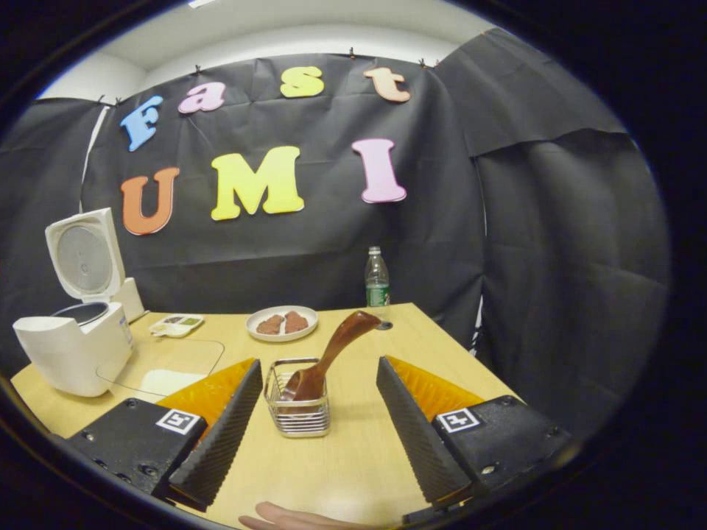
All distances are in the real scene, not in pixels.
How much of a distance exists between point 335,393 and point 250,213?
72.4 cm

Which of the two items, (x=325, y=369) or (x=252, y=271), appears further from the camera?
(x=252, y=271)

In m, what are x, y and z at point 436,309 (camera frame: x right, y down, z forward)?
(0.350, 0.205, 0.930)

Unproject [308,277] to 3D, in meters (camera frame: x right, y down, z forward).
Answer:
(-0.159, 0.050, 0.837)

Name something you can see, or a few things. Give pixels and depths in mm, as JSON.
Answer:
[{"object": "chopstick holder", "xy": [298, 412], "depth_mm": 233}, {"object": "wooden spoon", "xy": [333, 350], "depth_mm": 263}]

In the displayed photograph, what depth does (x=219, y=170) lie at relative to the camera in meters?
0.74

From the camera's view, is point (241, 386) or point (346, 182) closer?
point (241, 386)

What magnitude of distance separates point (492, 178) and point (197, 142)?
120.4cm

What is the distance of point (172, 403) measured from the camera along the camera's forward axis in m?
0.06

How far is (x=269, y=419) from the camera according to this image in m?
0.26

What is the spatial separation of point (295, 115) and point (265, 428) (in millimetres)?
1094

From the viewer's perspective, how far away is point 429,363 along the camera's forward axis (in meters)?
0.41

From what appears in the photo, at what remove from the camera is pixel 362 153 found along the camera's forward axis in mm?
813

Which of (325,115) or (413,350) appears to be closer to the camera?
(413,350)

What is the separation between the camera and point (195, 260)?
748mm

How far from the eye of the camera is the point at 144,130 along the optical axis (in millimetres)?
595

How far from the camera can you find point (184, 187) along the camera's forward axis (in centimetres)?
70.8

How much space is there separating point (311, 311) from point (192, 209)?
2.077ft
